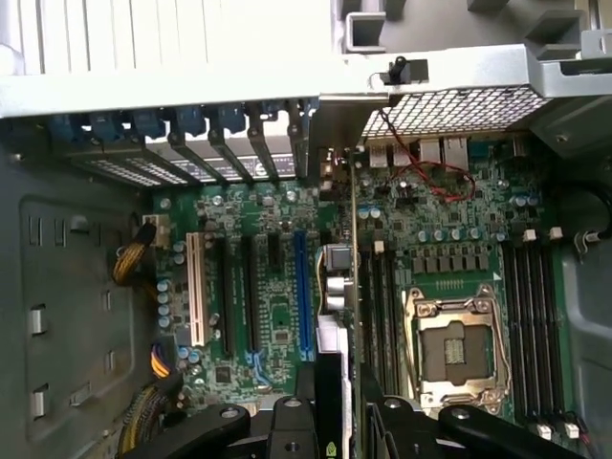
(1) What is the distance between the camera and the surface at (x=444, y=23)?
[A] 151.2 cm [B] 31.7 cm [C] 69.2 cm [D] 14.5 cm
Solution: B
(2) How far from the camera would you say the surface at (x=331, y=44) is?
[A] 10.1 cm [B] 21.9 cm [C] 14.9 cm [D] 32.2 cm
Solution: D
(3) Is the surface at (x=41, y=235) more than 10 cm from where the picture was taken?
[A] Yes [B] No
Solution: A
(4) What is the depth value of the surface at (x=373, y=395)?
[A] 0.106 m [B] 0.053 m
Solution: A
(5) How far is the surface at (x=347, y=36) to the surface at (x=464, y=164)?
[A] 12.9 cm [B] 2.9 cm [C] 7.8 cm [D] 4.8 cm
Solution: A
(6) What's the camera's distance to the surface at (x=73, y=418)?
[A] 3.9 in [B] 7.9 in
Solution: B
